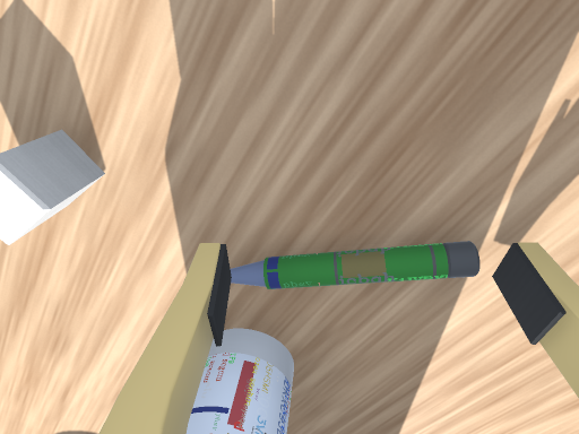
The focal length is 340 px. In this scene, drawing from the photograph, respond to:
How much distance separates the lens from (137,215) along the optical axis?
0.483 ft

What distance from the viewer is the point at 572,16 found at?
3.81 inches

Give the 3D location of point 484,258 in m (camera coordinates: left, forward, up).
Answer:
(-0.079, 0.138, -0.017)

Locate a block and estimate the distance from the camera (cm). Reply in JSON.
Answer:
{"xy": [41, 182], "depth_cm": 11.3}

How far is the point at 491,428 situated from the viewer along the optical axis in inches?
7.51

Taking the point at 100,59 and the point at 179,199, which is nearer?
the point at 100,59

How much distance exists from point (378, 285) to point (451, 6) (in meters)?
0.10

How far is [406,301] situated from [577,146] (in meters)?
0.09

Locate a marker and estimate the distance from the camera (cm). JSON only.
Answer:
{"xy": [362, 266], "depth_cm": 13.2}

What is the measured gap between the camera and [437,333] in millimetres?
161

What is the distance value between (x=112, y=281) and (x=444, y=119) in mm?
163

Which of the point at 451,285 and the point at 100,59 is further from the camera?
the point at 451,285

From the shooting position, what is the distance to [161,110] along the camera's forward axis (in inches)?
4.86

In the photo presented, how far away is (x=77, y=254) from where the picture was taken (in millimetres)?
162

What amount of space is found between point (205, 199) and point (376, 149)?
0.228 ft

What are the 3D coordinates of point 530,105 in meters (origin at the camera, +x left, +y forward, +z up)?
(-0.077, 0.109, 0.036)

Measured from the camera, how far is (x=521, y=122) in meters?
0.11

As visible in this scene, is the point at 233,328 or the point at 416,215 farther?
the point at 233,328

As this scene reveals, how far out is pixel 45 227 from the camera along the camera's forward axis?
0.513 feet
